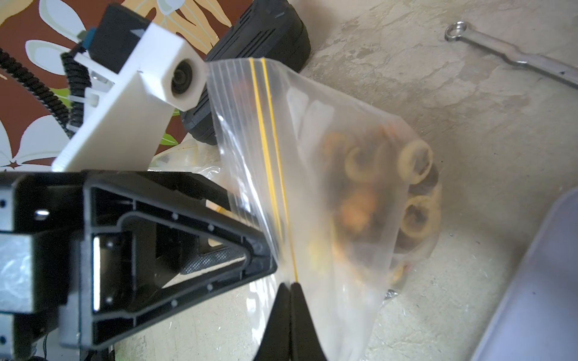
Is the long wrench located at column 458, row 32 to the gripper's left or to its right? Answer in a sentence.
Relative to the end effector, the long wrench located at column 458, row 32 falls on the right.

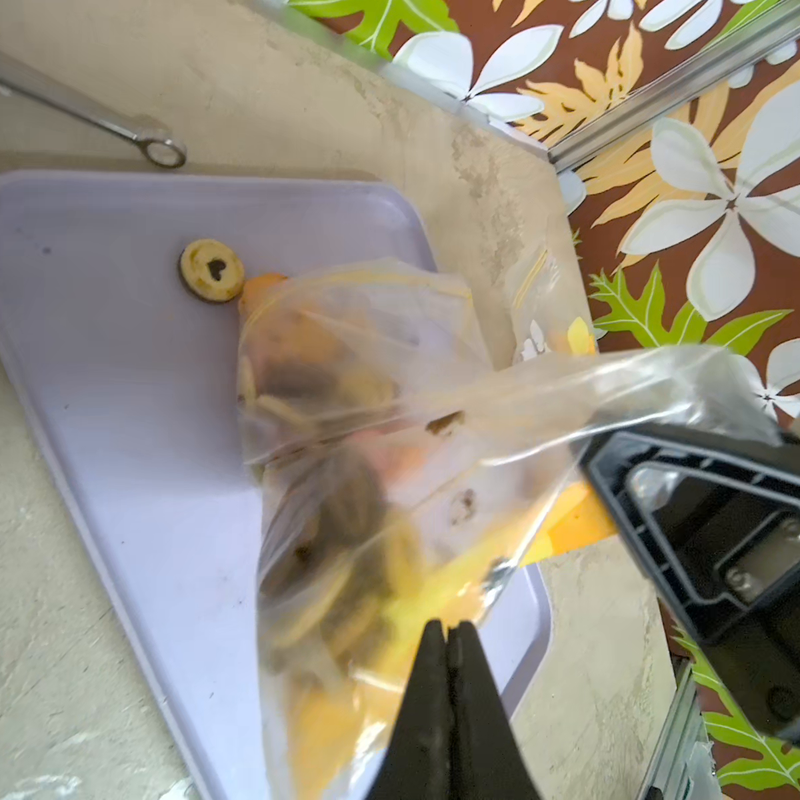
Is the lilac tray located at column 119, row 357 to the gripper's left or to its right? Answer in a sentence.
Relative to the end effector, the lilac tray located at column 119, row 357 falls on the left.

